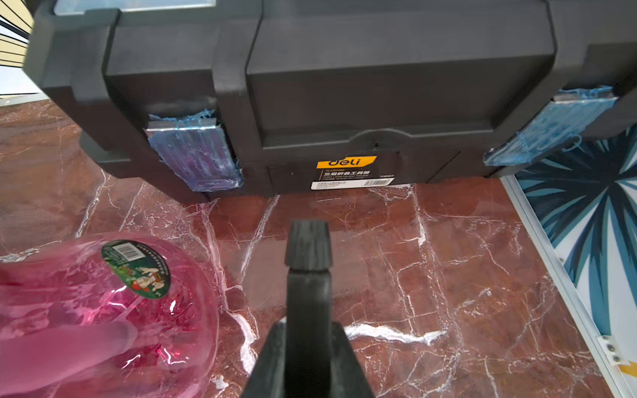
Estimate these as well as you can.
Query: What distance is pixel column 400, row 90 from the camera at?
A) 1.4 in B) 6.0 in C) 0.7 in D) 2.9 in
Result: B) 6.0 in
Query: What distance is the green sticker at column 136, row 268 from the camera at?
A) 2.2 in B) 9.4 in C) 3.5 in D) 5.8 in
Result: D) 5.8 in
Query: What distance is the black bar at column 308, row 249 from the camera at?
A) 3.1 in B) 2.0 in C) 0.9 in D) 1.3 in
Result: A) 3.1 in
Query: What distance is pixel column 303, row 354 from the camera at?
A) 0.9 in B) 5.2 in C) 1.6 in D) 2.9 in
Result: D) 2.9 in
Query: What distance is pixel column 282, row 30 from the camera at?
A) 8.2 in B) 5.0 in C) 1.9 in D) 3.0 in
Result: B) 5.0 in
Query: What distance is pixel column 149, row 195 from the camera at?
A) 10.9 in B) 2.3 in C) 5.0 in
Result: A) 10.9 in
